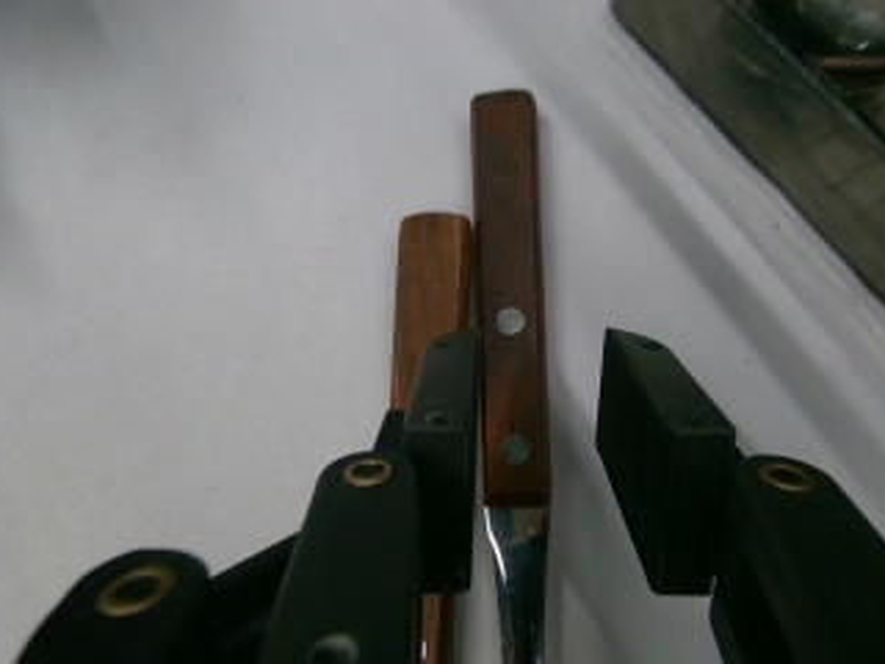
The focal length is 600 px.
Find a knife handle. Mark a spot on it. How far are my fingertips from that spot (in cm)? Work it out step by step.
Where the fingertips would meet: at (528, 378), depth ≈ 11.2 cm
Knife handle: at (515, 432), depth ≈ 11.8 cm
Forward = object depth - fingertip depth = 11.8 - 11.2 = 0.6 cm
Right of the fingertips ≈ -0.2 cm
Down from the fingertips ≈ 1.1 cm
Straight-line distance = sqrt(forward^2 + right^2 + down^2) = sqrt(0.6^2 + (-0.2)^2 + 1.1^2) = 1.3 cm
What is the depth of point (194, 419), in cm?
13.5
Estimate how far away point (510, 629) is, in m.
0.110
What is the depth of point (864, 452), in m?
0.121
